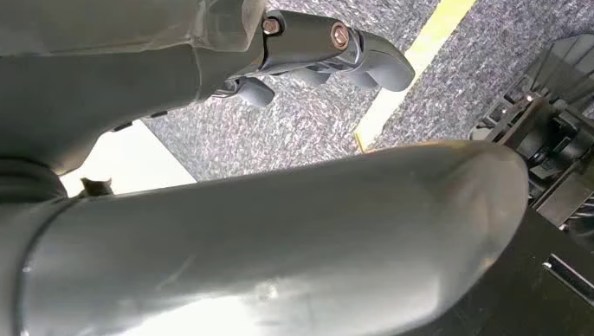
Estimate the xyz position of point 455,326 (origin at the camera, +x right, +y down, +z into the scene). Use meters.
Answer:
(0.072, 0.072, 0.165)

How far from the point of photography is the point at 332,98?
94.1cm

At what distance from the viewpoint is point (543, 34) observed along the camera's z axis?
0.568m

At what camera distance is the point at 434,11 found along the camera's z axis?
691 mm

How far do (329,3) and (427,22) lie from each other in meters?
0.231

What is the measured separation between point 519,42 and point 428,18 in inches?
6.82

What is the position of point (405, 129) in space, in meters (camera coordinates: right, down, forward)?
(0.242, -0.085, 0.825)

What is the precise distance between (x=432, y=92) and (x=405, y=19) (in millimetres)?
152

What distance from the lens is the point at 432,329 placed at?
0.540ft

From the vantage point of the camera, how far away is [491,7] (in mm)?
608

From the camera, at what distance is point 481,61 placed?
652 millimetres

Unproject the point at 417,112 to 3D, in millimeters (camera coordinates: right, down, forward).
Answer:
(257, -118, 788)

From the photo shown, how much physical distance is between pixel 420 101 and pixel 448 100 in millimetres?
62

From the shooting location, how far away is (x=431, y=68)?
72.9cm

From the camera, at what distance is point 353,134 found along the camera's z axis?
944mm

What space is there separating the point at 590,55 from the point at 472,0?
20.7cm

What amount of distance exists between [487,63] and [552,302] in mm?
577

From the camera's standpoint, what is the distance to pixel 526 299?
0.559 ft
